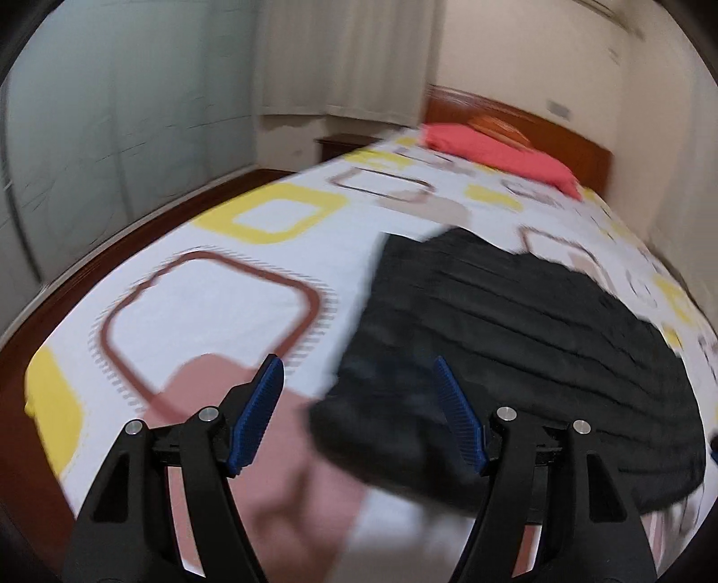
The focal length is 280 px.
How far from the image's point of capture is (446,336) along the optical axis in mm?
202

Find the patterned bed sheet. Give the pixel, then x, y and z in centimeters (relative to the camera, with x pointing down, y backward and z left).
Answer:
(215, 314), at (2.4, -25.6, 14.6)

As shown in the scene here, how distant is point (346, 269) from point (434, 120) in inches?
65.35

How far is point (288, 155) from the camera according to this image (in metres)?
2.073

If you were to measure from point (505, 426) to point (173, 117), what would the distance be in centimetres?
200.2

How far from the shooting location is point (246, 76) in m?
1.547

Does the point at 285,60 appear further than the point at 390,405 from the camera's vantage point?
Yes

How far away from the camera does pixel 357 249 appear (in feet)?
1.223

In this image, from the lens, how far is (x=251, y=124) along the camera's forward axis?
189.2cm

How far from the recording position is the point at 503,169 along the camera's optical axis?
109.7cm

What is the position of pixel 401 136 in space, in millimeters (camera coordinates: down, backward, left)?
(-841, -1334, -235)

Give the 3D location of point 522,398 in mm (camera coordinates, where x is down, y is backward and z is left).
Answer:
(80, -169, -121)

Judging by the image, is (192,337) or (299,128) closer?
(192,337)

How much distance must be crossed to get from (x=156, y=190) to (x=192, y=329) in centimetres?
173.4

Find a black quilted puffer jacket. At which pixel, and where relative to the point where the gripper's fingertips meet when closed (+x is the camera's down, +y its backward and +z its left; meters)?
(515, 332), offset (0.000, -0.076, -0.133)

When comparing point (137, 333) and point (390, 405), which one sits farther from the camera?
point (137, 333)

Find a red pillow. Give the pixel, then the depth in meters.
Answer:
[498,157], 1.108 meters

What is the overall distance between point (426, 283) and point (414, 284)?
1.2cm

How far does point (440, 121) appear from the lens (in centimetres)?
148.9

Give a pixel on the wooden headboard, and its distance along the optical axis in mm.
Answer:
(538,125), 1252 mm

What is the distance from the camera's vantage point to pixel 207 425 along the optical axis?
0.066 metres
